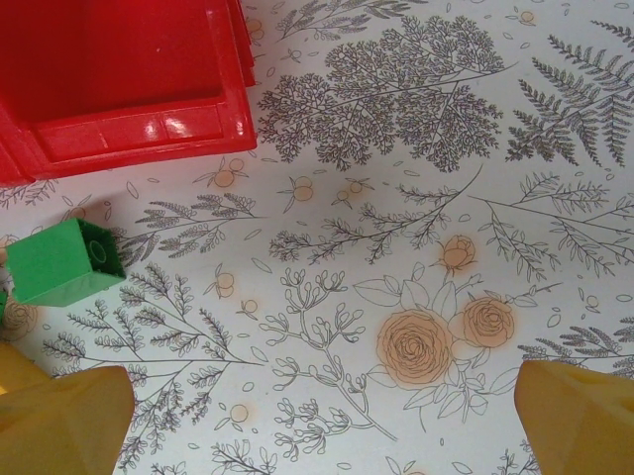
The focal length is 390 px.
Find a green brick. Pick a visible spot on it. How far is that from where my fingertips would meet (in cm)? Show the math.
Where the fingertips would meet: at (324, 384), depth ≈ 9.3 cm
Green brick: at (65, 262), depth ≈ 18.8 cm
Forward = object depth - fingertip depth = 18.8 - 9.3 = 9.5 cm
Right of the fingertips ≈ -12.6 cm
Down from the fingertips ≈ -2.3 cm
Distance = √(forward² + right² + down²) = √(9.5² + (-12.6)² + (-2.3)²) = 15.9 cm
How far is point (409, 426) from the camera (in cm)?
19.4
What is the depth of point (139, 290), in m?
0.22
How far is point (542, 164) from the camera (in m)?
0.22
